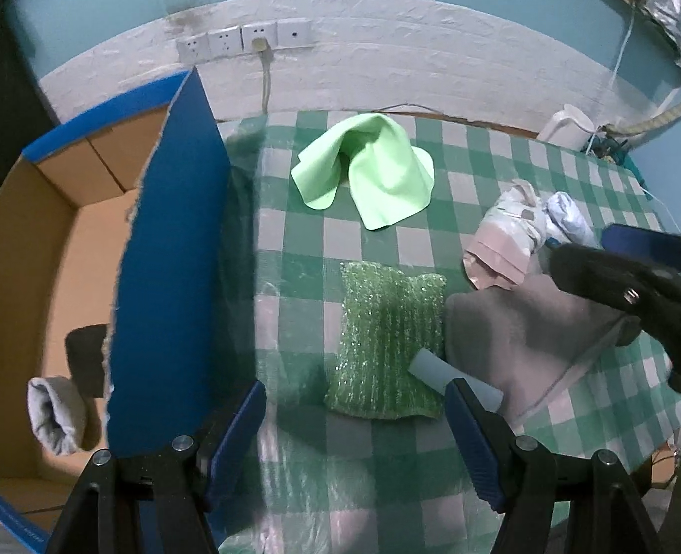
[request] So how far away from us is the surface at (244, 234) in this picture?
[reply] 22.1 cm.
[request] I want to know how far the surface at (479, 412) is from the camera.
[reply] 8.1 cm.
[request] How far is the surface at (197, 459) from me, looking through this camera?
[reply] 6.3 cm.
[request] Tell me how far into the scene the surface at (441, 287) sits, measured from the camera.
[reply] 21.1 cm.
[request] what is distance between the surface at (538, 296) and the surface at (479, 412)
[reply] 15.6 cm.
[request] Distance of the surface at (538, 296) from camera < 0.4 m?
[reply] Yes.
